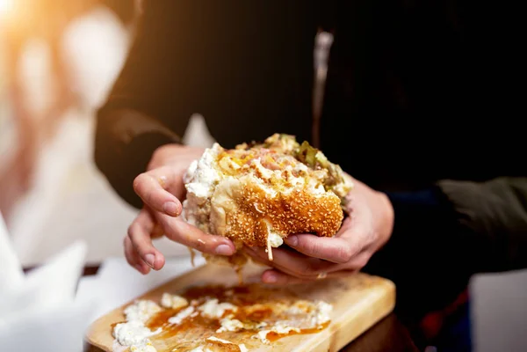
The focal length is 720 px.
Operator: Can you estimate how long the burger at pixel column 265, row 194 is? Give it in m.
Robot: 0.125 m.
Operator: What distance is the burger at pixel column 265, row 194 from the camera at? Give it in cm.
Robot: 52.5 cm.
